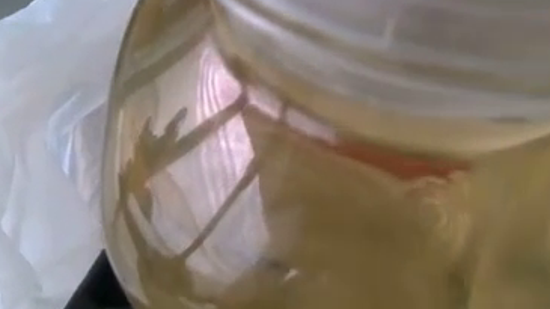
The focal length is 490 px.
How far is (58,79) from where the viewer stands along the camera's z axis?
193 millimetres

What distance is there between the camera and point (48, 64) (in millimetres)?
192

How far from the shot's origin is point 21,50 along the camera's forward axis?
19.1 cm

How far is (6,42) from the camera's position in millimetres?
191
